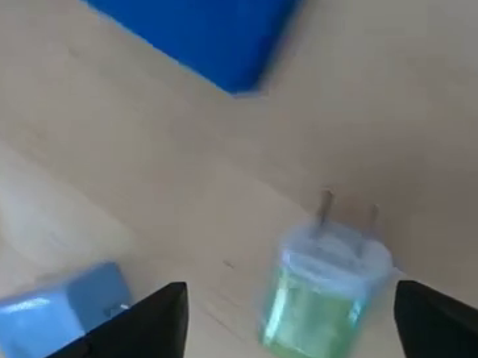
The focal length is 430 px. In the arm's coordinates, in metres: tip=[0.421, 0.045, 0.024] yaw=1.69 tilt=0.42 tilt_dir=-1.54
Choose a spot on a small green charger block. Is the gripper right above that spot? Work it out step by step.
Small green charger block: at (324, 299)
Spot straight below the gripper: (303, 292)
Error right in the image: about 0.006 m
Error up in the image: about -0.001 m
Image right, in the arm's axes = (cos(yaw), sin(yaw)) = (cos(1.69), sin(1.69)) = (-0.119, 0.993)
Image up, in the arm's axes = (-sin(yaw), cos(yaw)) = (-0.993, -0.119)
Move = error right * image right + error up * image up = 0.006 * (-0.119, 0.993) + (-0.001) * (-0.993, -0.119) = (0.000, 0.006) m
New position = tip + move = (0.421, 0.045) + (0.000, 0.006) = (0.421, 0.051) m
Length of the move = sqrt(0.000^2 + 0.006^2) = 0.006 m
Lined up (within 0.02 m)? 0.006 < 0.02, so yes
